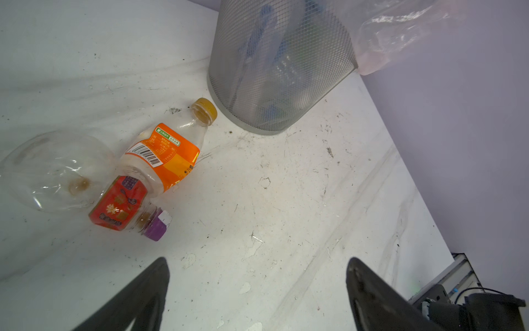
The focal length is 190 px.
Query: Hooking the orange-label bottle at (169,154) and towing it rightward across the picture would take it which way, toward the centre or away from the centre?
(A) away from the centre
(B) toward the centre
Result: B
Query: Could the gripper sweep through the whole left half of the photo and hit the orange-label bottle at (169,154)?
(A) yes
(B) no
Result: A
Query: Would turning the camera right reduce the error in centring the red-label bottle at (119,205)?
(A) no
(B) yes
Result: A
Query: To line up the gripper with the red-label bottle at (119,205), which way, right or left, should the red-label bottle at (119,205) be moved in the camera's view?
(A) right
(B) left
Result: A
